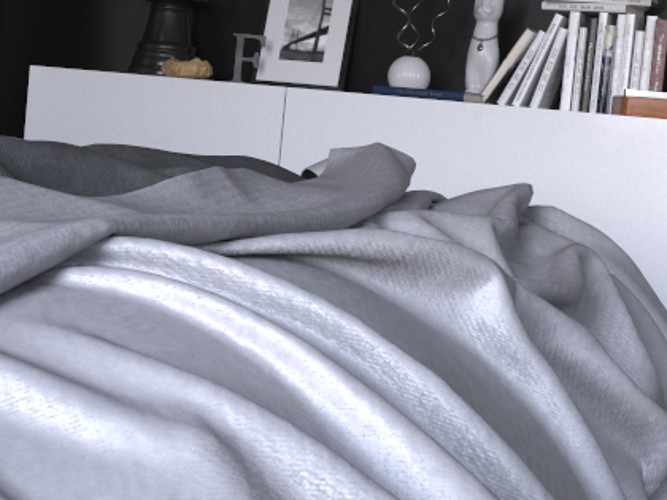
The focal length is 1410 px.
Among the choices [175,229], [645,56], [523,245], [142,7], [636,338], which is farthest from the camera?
[142,7]

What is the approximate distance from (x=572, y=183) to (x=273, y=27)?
1380mm

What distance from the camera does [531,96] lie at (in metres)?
4.51

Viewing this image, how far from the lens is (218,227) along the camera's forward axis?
1.53 meters

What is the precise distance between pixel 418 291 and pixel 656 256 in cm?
247

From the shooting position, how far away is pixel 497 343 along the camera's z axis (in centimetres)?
169

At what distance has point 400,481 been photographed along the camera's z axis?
117 centimetres

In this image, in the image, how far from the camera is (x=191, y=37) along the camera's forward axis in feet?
16.9

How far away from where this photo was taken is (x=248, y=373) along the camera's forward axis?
1.19m

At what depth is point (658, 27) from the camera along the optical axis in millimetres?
4273

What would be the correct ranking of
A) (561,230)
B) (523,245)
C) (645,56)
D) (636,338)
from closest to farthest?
(636,338)
(523,245)
(561,230)
(645,56)

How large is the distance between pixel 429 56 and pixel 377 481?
380 centimetres

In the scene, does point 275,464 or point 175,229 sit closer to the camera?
point 275,464

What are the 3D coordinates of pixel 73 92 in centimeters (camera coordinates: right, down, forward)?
(-86, -52, 458)

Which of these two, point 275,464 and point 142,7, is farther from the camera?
point 142,7

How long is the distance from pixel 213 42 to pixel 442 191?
1.32 m

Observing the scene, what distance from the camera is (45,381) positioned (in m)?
1.06

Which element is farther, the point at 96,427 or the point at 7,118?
the point at 7,118

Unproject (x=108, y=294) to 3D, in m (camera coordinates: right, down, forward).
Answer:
(-0.20, 0.04, 1.25)

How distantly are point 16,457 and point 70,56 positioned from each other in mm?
4458

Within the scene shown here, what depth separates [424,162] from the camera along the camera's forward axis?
4.22 metres

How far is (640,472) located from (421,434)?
2.64 ft

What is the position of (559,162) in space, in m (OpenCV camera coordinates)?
(0.63, -0.25, 4.09)
